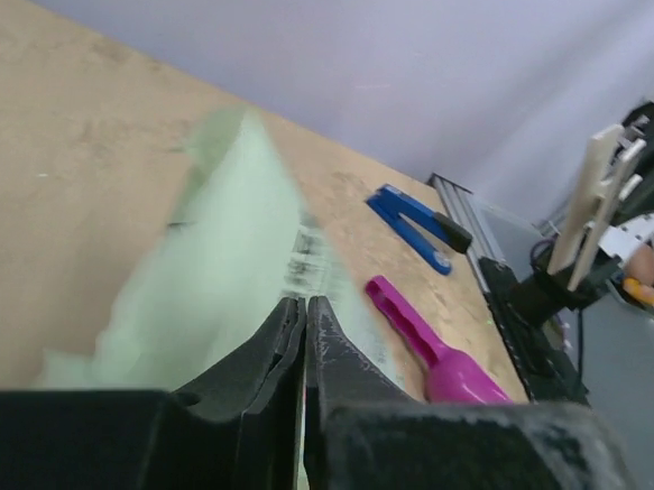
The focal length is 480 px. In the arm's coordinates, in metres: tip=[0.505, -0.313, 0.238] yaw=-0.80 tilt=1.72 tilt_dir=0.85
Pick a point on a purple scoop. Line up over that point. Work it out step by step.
Purple scoop: at (461, 384)
Where the gripper would land: below the image
Error right in the image ~ 0.252 m
Error up in the image ~ 0.161 m
Image right, in the arm's axes = (cos(yaw), sin(yaw)) = (cos(-0.80), sin(-0.80)) = (0.697, -0.717)
Image up, in the arm's axes = (-sin(yaw), cos(yaw)) = (0.717, 0.697)
Move = error right * image right + error up * image up = 0.252 * (0.697, -0.717) + 0.161 * (0.717, 0.697) = (0.291, -0.068) m
Target = tip + move = (0.505, -0.313) + (0.291, -0.068) = (0.796, -0.381) m
Distance to move = sqrt(0.291**2 + (-0.068)**2) = 0.299 m
Lined up already (within 0.02 m)? 0.299 >= 0.02, so no
